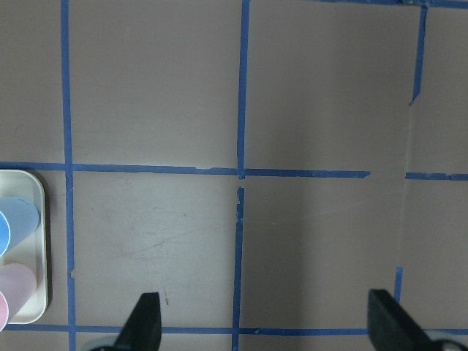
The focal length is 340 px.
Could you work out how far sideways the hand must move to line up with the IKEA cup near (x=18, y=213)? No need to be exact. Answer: left 28 centimeters
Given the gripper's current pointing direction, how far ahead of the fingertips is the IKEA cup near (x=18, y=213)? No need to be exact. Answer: roughly 26 centimeters
